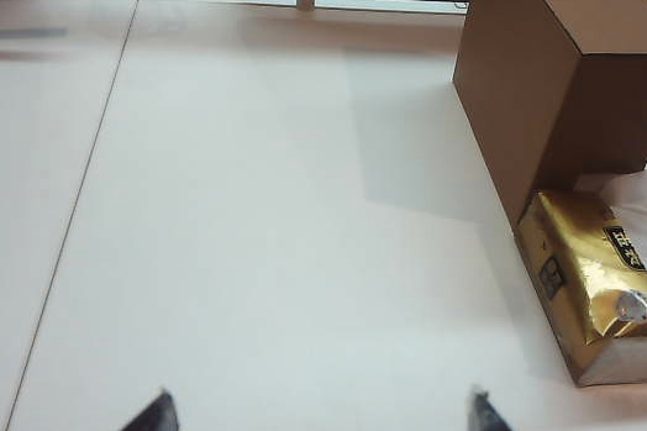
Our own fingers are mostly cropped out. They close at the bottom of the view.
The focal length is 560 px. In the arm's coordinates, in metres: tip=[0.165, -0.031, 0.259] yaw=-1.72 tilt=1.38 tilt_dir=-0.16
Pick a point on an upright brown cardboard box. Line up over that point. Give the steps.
Upright brown cardboard box: pixel (576, 66)
Spot straight below the gripper: below the picture
Offset right in the picture: about 0.145 m
Offset up in the picture: about 0.292 m
Picture right, in the arm's axes = (cos(yaw), sin(yaw)) = (cos(-1.72), sin(-1.72)) = (-0.149, -0.989)
Picture up, in the arm's axes = (-sin(yaw), cos(yaw)) = (0.989, -0.149)
Move = offset right * picture right + offset up * picture up = 0.145 * (-0.149, -0.989) + 0.292 * (0.989, -0.149) = (0.267, -0.187) m
Target = tip + move = (0.165, -0.031) + (0.267, -0.187) = (0.432, -0.218) m
Length of the move = sqrt(0.267^2 + (-0.187)^2) = 0.326 m
Already lined up (within 0.02 m)? 0.326 >= 0.02, so no
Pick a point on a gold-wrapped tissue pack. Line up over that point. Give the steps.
Gold-wrapped tissue pack: pixel (613, 288)
Spot straight below the gripper: below the picture
Offset right in the picture: about 0.179 m
Offset up in the picture: about 0.197 m
Picture right, in the arm's axes = (cos(yaw), sin(yaw)) = (cos(-1.72), sin(-1.72)) = (-0.149, -0.989)
Picture up, in the arm's axes = (-sin(yaw), cos(yaw)) = (0.989, -0.149)
Move = offset right * picture right + offset up * picture up = 0.179 * (-0.149, -0.989) + 0.197 * (0.989, -0.149) = (0.168, -0.206) m
Target = tip + move = (0.165, -0.031) + (0.168, -0.206) = (0.333, -0.237) m
Length of the move = sqrt(0.168^2 + (-0.206)^2) = 0.266 m
Already lined up (within 0.02 m)? 0.266 >= 0.02, so no
